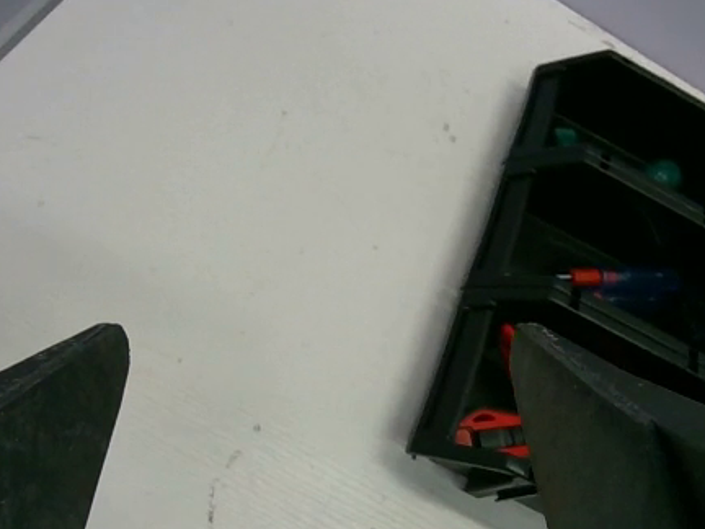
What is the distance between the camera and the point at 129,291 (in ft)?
1.255

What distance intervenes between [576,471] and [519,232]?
1.329 ft

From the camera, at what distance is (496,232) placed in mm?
456

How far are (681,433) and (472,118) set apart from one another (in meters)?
0.482

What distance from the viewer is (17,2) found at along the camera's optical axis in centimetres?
45.0

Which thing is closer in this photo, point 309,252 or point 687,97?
point 309,252

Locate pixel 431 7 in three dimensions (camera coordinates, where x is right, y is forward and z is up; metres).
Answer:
(0.072, 0.577, 0.233)

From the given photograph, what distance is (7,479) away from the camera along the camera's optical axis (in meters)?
0.097

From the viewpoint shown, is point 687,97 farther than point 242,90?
Yes

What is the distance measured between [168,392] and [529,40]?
463mm

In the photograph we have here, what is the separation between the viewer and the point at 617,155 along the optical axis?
0.569 m

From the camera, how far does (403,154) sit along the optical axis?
1.634 feet

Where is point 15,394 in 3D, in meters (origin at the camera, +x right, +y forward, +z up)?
(-0.054, 0.100, -0.021)

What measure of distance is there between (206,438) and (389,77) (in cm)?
32.2

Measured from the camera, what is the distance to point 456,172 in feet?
1.669

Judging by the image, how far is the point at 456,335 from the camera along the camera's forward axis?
41.1 cm

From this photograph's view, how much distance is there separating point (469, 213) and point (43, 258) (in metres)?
0.302

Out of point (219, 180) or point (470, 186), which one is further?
point (470, 186)

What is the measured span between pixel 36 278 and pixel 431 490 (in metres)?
0.270

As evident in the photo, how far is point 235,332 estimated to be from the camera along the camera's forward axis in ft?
1.295

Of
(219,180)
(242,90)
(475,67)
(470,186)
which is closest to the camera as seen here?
(219,180)

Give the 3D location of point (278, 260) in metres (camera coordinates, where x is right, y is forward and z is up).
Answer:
(-0.049, 0.424, 0.003)

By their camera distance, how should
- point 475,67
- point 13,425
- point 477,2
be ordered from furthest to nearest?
point 477,2
point 475,67
point 13,425
